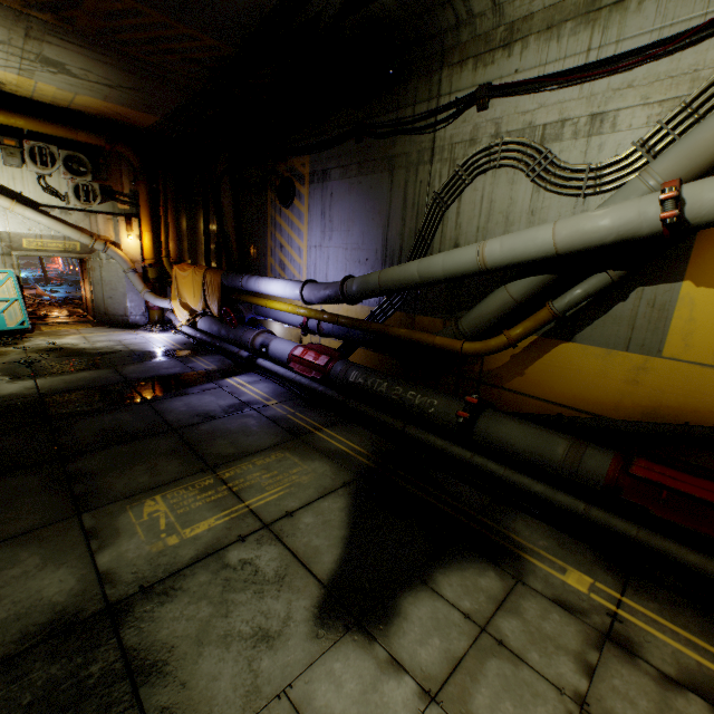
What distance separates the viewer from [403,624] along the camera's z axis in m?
3.04

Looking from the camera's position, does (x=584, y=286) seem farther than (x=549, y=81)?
No

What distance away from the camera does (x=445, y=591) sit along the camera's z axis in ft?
11.1

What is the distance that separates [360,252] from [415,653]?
24.6 ft

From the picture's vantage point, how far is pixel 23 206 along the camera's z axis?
36.7ft

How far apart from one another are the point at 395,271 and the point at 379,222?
7.29 ft

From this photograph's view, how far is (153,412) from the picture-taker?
6699 mm

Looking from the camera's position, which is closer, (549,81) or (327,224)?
(549,81)

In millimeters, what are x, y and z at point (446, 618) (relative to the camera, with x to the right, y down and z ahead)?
(784, 2284, 3117)

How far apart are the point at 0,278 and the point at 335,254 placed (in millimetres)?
10811

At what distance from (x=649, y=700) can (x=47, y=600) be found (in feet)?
15.8

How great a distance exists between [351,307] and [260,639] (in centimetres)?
714

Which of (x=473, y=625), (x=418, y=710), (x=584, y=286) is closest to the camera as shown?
(x=418, y=710)

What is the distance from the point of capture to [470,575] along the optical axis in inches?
141

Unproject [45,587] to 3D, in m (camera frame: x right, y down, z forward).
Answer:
(-2.76, 2.04, 3.16)

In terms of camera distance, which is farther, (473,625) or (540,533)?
(540,533)

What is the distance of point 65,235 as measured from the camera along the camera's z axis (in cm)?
1225

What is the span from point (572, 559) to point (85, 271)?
17526 mm

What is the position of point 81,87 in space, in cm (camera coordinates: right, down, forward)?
(-764, -748, 991)

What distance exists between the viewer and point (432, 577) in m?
3.52

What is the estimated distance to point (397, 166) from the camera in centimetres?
748

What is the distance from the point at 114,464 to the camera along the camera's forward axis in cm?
500

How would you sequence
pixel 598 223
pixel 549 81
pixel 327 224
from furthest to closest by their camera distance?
pixel 327 224
pixel 549 81
pixel 598 223
